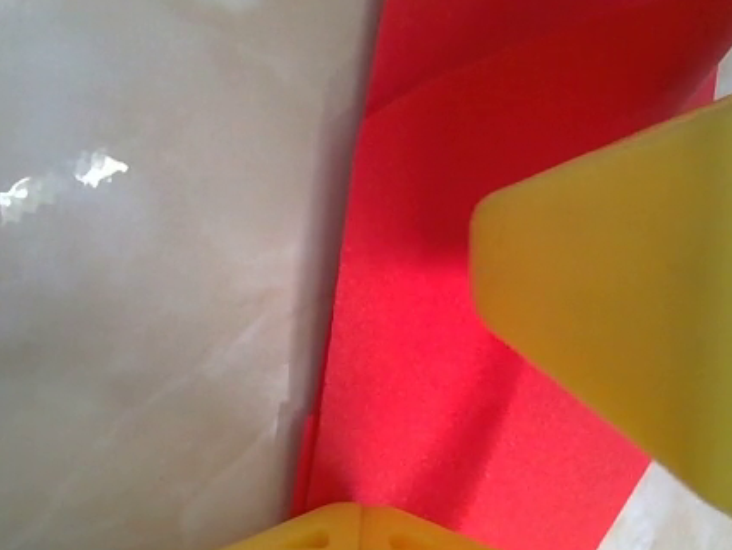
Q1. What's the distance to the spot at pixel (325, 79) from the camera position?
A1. The depth is 3.4 inches.

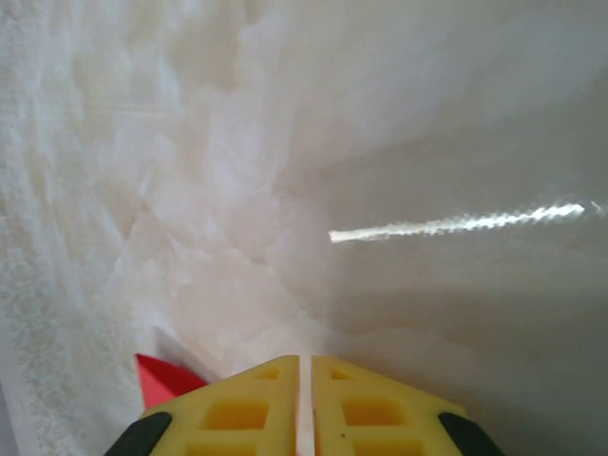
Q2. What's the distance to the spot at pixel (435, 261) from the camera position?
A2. The depth is 3.0 inches.

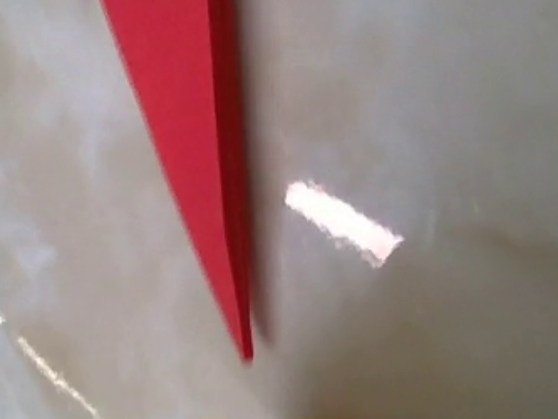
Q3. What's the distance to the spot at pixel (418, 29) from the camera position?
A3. The depth is 2.8 inches.

